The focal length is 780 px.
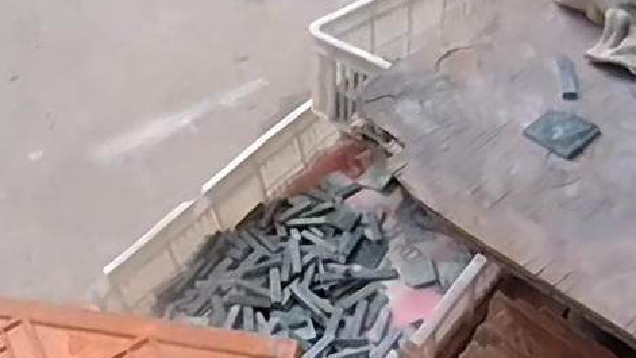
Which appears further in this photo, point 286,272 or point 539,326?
point 286,272

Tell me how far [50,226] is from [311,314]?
51.8 centimetres

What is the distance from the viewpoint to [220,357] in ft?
1.586

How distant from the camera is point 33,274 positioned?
1.250m

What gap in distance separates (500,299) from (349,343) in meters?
0.346

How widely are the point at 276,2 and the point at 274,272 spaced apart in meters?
0.803

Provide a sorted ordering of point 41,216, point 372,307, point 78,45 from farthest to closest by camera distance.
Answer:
point 78,45 > point 41,216 > point 372,307

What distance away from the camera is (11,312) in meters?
0.530

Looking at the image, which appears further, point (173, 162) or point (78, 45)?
point (78, 45)

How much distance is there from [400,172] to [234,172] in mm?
561

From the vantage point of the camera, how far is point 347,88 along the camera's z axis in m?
1.113

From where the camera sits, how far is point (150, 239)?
1101 mm

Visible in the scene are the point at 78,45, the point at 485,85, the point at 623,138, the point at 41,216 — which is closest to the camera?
the point at 623,138

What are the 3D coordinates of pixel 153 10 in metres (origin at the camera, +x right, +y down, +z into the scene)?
(-0.367, -0.376, 1.758)

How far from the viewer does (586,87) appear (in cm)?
71.4

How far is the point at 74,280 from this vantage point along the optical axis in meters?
1.212

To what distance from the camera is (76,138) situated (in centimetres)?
151.8

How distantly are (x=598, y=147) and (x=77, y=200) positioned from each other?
976 millimetres

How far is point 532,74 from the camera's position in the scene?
738 millimetres

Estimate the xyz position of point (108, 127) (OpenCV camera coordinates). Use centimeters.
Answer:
(-40.8, -10.0, 153.4)

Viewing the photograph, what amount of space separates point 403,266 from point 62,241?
0.567 metres

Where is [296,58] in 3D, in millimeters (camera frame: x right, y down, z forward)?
(-44, -245, 1599)

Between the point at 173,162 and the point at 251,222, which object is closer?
the point at 251,222
